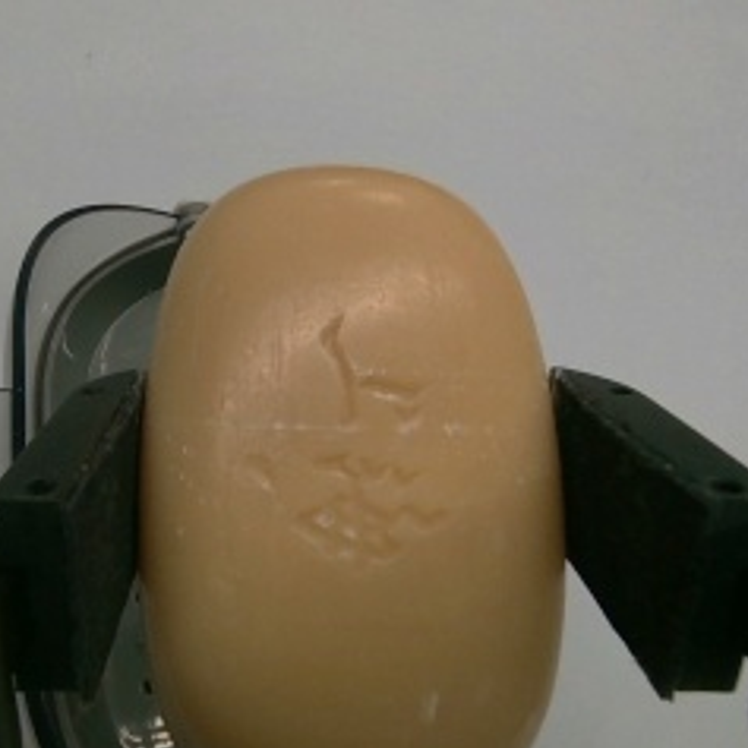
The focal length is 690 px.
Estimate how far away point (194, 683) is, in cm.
7.5
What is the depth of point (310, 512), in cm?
7.7
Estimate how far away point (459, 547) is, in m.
0.08
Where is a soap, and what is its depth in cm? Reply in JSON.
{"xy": [351, 506], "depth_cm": 7.7}
